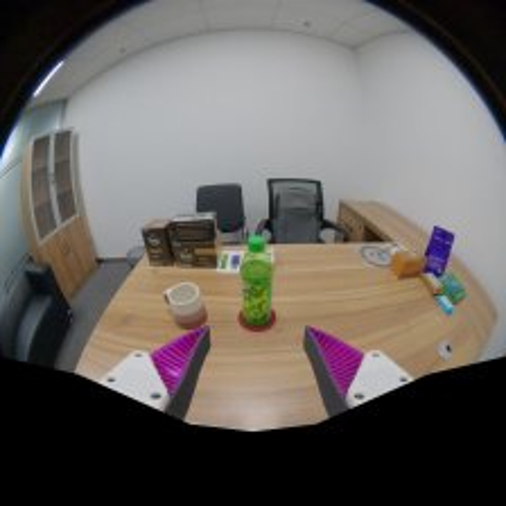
Do you know how wide the green plastic bottle is (cm)? -> 4.9 centimeters.
What's the depth to the green plastic bottle (cm)? -> 34.2 centimeters.
How much distance lies between the tall cup at 184,312 and the green plastic bottle at 256,265, point to point (cm)? -> 19.1 centimeters.
Depth of the tall cup from the viewer (cm)? -> 38.7 centimeters.
